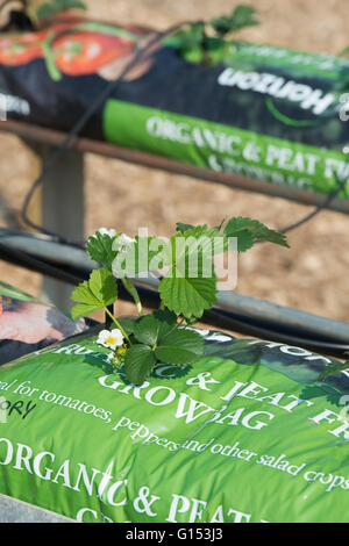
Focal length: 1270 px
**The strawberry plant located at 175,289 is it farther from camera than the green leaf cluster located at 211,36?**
nope

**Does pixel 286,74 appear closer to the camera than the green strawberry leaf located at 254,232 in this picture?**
nope

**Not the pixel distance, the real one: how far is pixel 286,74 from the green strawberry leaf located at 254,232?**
approx. 631 mm

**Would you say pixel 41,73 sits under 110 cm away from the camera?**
nope

